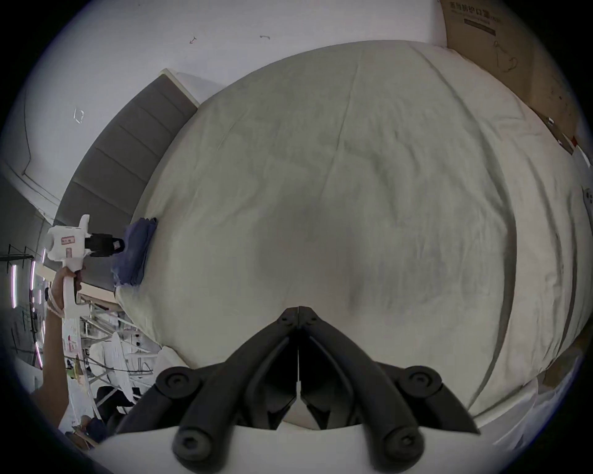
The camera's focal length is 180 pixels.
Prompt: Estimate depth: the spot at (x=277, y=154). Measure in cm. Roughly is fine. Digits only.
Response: 24

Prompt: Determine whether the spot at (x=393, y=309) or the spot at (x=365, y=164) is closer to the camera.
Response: spot at (x=393, y=309)

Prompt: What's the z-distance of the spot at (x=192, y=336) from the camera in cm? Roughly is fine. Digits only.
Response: 19

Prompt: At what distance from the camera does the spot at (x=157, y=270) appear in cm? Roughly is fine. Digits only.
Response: 28

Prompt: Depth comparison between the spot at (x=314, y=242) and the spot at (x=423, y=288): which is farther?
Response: spot at (x=314, y=242)

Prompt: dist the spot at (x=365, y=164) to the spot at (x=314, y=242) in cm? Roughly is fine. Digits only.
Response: 11

